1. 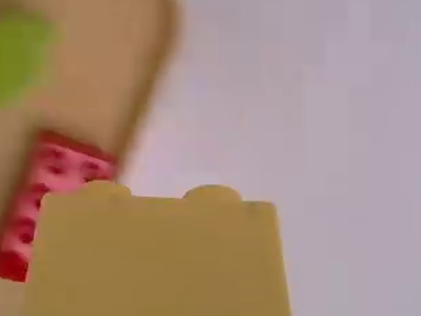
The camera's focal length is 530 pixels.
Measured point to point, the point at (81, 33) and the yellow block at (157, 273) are 176 millimetres apart.
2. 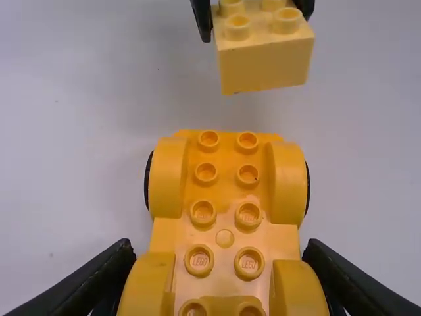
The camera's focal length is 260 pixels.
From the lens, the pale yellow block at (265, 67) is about 87 millimetres away.
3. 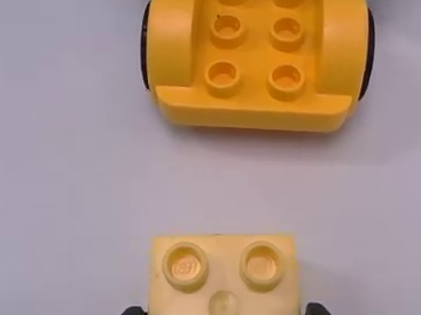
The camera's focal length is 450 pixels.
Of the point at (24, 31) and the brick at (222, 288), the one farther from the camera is the point at (24, 31).
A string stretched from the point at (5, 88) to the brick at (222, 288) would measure 100 millimetres.
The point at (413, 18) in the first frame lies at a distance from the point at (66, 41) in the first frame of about 191 millimetres.
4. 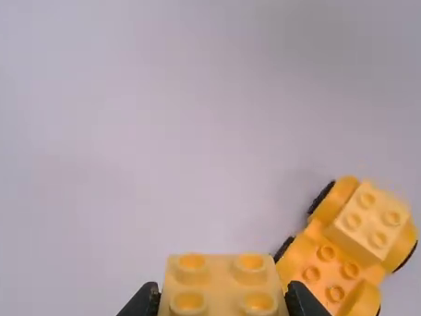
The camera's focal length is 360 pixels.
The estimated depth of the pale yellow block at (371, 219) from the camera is 196 millimetres.
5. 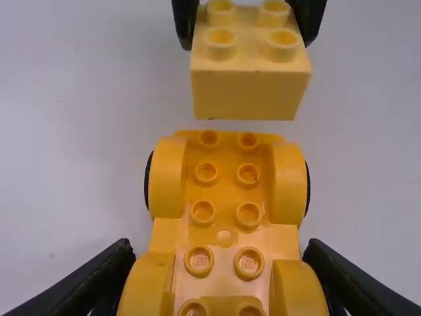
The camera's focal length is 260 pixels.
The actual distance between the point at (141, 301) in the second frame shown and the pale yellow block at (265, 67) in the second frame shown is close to 81 millimetres.
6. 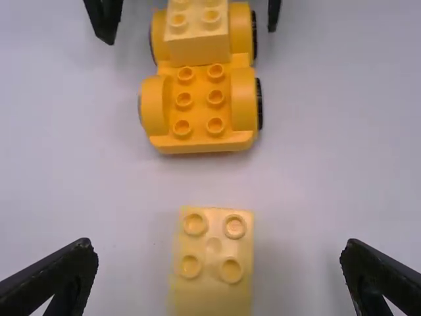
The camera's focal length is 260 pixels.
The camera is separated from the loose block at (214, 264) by 101 millimetres.
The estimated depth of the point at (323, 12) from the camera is 168 millimetres.
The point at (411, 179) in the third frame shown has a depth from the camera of 124 millimetres.
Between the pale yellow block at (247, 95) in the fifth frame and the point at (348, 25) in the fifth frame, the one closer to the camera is the pale yellow block at (247, 95) in the fifth frame.
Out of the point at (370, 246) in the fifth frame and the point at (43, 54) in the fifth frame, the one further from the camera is the point at (43, 54) in the fifth frame.
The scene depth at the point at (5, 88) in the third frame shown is 146 millimetres.
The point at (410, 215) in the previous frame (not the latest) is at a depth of 115 millimetres.
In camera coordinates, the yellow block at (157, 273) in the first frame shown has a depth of 65 millimetres.
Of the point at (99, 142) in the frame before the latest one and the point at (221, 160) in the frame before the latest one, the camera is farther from the point at (99, 142) in the frame before the latest one.
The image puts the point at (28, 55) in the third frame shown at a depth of 152 millimetres.
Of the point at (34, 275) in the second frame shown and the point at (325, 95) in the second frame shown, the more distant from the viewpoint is the point at (325, 95) in the second frame shown.
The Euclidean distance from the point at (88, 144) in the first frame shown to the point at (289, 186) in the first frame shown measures 118 millimetres.
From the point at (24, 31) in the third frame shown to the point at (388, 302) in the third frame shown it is 142 millimetres.
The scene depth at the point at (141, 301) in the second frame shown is 69 millimetres.
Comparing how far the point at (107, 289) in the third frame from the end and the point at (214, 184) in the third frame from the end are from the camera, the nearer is the point at (107, 289) in the third frame from the end.
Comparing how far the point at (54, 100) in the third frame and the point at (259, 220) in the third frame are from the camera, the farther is the point at (54, 100) in the third frame.
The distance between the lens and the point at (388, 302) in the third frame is 110 millimetres.
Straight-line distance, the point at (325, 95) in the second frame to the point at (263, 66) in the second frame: 87 millimetres.
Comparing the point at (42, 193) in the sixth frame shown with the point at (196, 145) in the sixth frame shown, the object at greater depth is the point at (42, 193) in the sixth frame shown.
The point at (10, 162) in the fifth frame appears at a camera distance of 128 millimetres.
